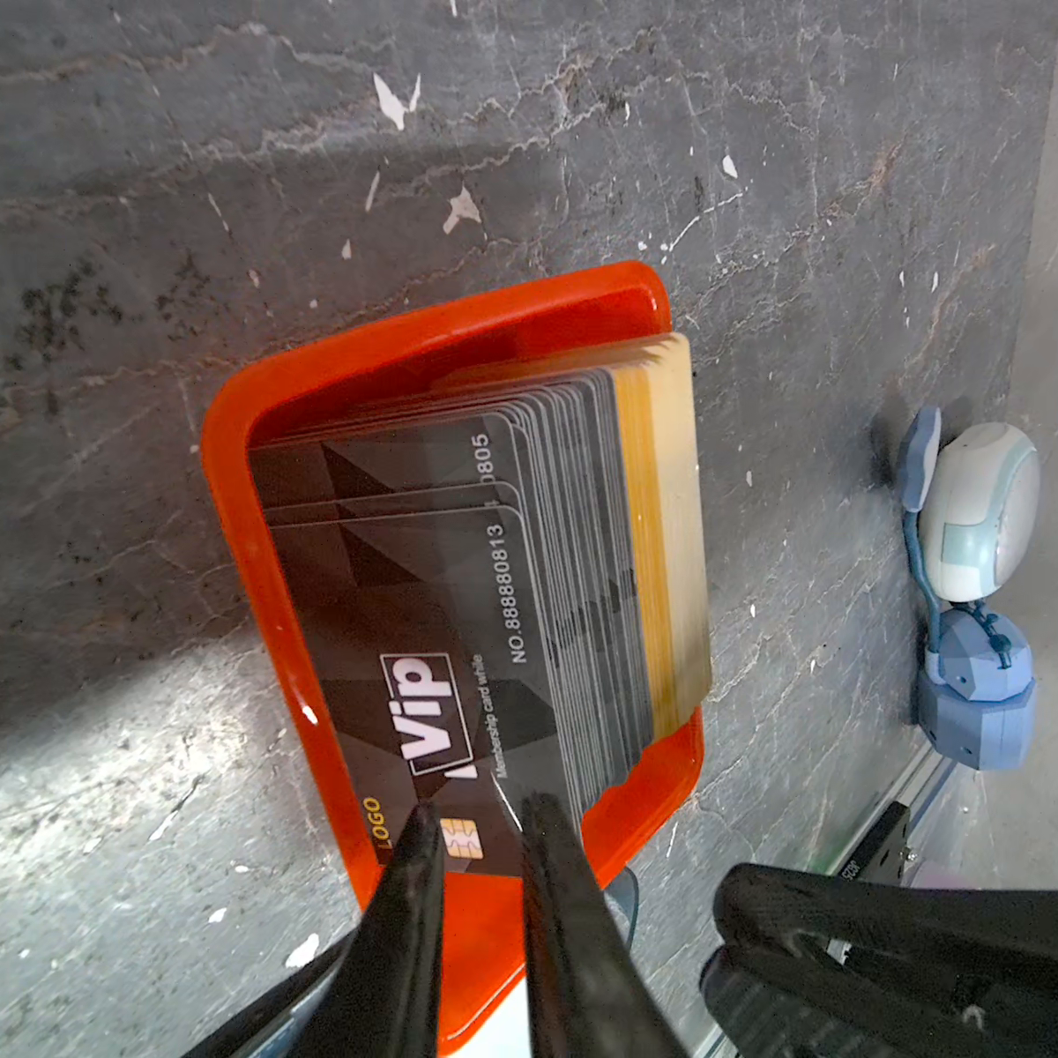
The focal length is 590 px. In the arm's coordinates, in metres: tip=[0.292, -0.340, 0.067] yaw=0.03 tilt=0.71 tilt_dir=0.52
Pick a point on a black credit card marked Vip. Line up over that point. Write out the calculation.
Black credit card marked Vip: pixel (427, 711)
Going straight down, the gripper lands at: (364, 732)
Offset right in the image ≈ 0.009 m
Offset up in the image ≈ 0.006 m
Image right, in the arm's axes = (cos(yaw), sin(yaw)) = (cos(0.03), sin(0.03)) = (1.000, 0.030)
Image up, in the arm's axes = (-sin(yaw), cos(yaw)) = (-0.030, 1.000)
Move = offset right × image right + offset up × image up = 0.009 × (1.000, 0.030) + 0.006 × (-0.030, 1.000) = (0.009, 0.006) m
Goal = tip + move = (0.292, -0.340) + (0.009, 0.006) = (0.301, -0.334) m
Distance to move = √(0.009² + 0.006²) = 0.011 m
Lined up already (within 0.02 m)? 0.011 < 0.02, so yes
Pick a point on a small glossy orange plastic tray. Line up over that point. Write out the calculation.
Small glossy orange plastic tray: pixel (526, 310)
Going straight down, the gripper lands at: (364, 732)
Offset right in the image ≈ 0.018 m
Offset up in the image ≈ 0.079 m
Image right, in the arm's axes = (cos(yaw), sin(yaw)) = (cos(0.03), sin(0.03)) = (1.000, 0.030)
Image up, in the arm's axes = (-sin(yaw), cos(yaw)) = (-0.030, 1.000)
Move = offset right × image right + offset up × image up = 0.018 × (1.000, 0.030) + 0.079 × (-0.030, 1.000) = (0.016, 0.080) m
Goal = tip + move = (0.292, -0.340) + (0.016, 0.080) = (0.308, -0.260) m
Distance to move = √(0.016² + 0.080²) = 0.082 m
Lined up already (within 0.02 m)? 0.082 ≥ 0.02, so no
